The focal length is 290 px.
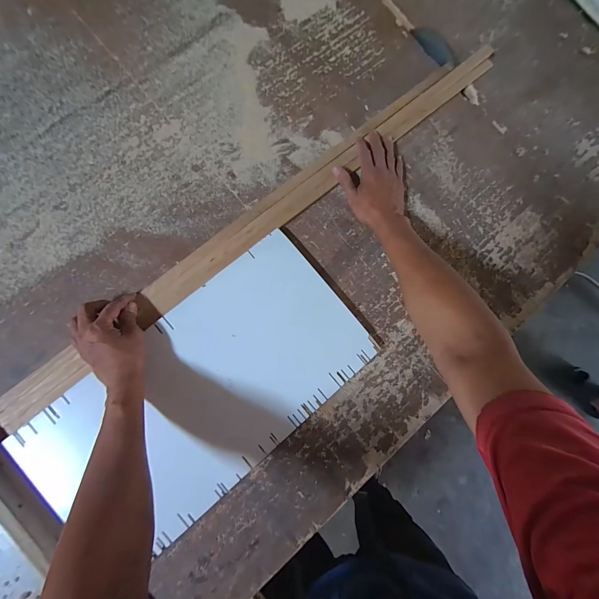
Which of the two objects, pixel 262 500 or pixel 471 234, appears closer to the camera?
pixel 262 500

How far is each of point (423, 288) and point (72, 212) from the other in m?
0.56

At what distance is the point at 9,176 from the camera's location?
1.537 feet

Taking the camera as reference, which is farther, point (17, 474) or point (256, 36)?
point (256, 36)

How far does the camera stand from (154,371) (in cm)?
42.6

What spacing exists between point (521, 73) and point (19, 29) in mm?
938

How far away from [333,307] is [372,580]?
41.4 centimetres

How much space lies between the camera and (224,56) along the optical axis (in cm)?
53.4

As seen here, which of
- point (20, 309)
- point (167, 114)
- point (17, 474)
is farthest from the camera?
point (167, 114)

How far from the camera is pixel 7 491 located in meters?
0.38

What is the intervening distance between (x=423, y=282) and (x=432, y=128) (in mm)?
381

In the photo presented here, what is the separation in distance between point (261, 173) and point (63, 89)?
1.174ft

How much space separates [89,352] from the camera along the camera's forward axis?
391mm

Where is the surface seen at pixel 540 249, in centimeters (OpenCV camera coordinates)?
(45.8, -9.5, 54.3)

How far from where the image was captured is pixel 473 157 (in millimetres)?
564

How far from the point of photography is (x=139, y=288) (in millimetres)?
465

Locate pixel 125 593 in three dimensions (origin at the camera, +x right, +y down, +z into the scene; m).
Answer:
(-0.145, 0.245, 0.233)

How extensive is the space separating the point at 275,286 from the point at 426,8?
653mm

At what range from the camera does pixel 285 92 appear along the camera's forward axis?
0.54m

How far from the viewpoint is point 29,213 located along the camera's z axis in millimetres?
464

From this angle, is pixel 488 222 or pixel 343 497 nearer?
pixel 343 497

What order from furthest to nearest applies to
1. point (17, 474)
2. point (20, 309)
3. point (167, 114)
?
point (167, 114)
point (20, 309)
point (17, 474)

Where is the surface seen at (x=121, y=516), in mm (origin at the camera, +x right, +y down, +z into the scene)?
(-167, 204, 265)
